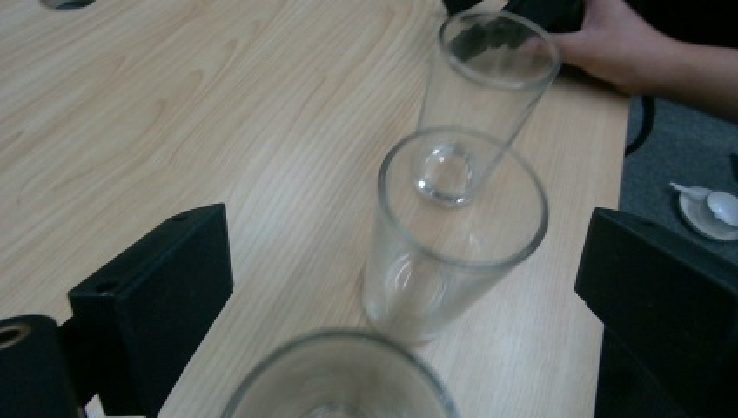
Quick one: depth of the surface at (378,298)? 7 in
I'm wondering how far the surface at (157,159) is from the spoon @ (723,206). 52 in
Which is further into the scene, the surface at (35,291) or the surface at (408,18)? the surface at (408,18)
